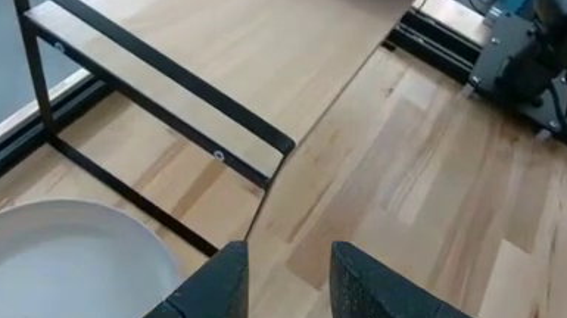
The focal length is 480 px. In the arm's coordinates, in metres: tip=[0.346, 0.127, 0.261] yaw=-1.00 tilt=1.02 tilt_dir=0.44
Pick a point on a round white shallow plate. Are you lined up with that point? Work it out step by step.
Round white shallow plate: at (58, 271)
Where the gripper would land, going straight down: below the image
Error right in the image ≈ -0.108 m
Error up in the image ≈ 0.118 m
Image right, in the arm's axes = (cos(yaw), sin(yaw)) = (cos(-1.00), sin(-1.00)) = (0.540, -0.841)
Image up, in the arm's axes = (-sin(yaw), cos(yaw)) = (0.841, 0.540)
Move = error right × image right + error up × image up = -0.108 × (0.540, -0.841) + 0.118 × (0.841, 0.540) = (0.041, 0.155) m
Target = tip + move = (0.346, 0.127) + (0.041, 0.155) = (0.387, 0.282) m
Length of the move = √(0.041² + 0.155²) = 0.160 m
Lined up (within 0.02 m)? 0.160 ≥ 0.02, so no
